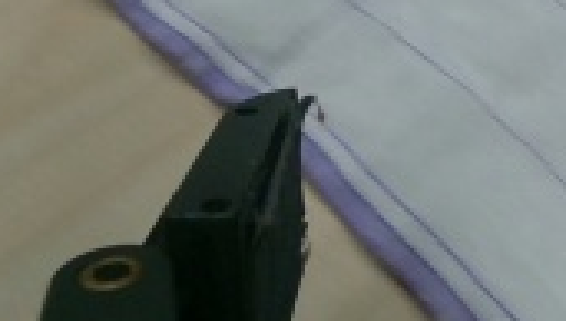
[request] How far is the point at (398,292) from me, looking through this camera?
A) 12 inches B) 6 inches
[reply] B
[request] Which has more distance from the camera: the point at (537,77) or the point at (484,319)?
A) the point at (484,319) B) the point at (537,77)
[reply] B
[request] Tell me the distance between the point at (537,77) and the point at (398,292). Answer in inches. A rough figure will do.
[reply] 3 inches
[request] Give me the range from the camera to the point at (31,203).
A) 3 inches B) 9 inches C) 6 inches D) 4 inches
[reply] C
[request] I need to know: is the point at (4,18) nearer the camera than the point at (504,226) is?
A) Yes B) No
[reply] B
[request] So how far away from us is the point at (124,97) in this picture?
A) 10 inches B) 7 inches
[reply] B
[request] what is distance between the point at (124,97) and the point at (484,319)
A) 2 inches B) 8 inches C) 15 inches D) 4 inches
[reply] D
